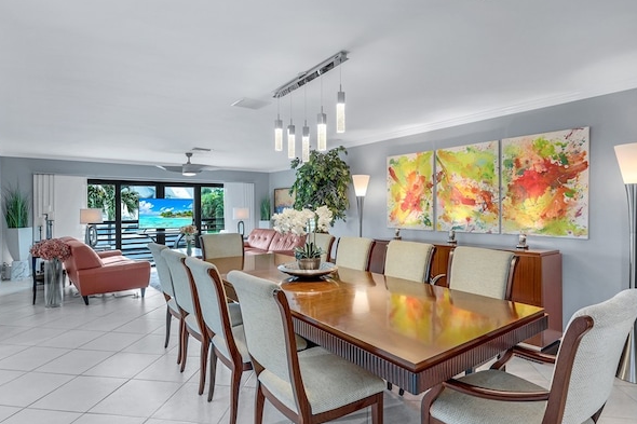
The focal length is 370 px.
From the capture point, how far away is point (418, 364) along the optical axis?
49.2 inches

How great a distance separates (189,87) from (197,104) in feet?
1.62

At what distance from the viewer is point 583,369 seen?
1.22 meters

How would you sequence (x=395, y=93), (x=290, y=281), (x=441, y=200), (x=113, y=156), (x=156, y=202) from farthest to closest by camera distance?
(x=156, y=202) > (x=113, y=156) > (x=441, y=200) > (x=395, y=93) > (x=290, y=281)

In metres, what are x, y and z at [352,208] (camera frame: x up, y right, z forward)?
(0.05, 0.52, 5.77)

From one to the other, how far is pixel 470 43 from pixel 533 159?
1.79m

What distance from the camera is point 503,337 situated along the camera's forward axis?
1.56m

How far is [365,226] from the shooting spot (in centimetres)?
561

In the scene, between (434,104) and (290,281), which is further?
(434,104)

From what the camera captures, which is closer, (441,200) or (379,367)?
(379,367)

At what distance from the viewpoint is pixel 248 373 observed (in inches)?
115

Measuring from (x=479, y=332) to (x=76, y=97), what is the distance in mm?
3750

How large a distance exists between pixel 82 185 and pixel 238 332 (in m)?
6.71

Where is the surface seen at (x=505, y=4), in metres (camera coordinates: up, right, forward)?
(1.07, 0.97, 1.95)

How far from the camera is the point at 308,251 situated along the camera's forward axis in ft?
8.95

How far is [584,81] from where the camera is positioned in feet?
10.2

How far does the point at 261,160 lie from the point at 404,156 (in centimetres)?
363

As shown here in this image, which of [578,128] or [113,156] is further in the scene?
[113,156]

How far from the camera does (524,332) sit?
1675mm

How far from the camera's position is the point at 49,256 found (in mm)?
4616

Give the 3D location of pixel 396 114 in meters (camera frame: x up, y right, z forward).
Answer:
(1.08, 0.87, 4.16)

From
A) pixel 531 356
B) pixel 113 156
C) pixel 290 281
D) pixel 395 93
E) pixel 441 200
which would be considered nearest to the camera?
pixel 531 356

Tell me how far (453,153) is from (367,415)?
3.11 meters
